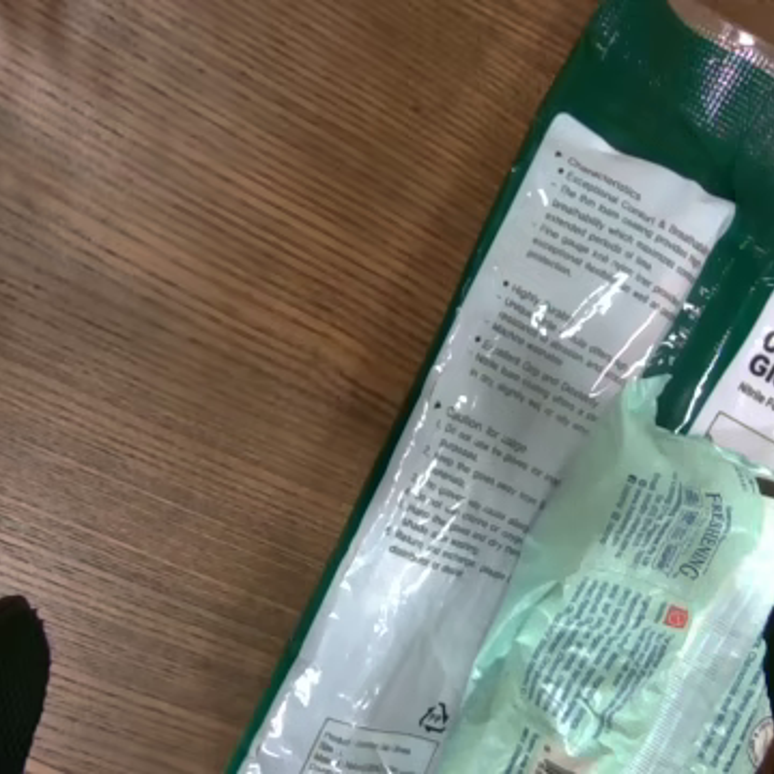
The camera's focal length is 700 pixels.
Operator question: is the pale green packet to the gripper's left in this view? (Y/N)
N

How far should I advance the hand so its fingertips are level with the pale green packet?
5.1 cm

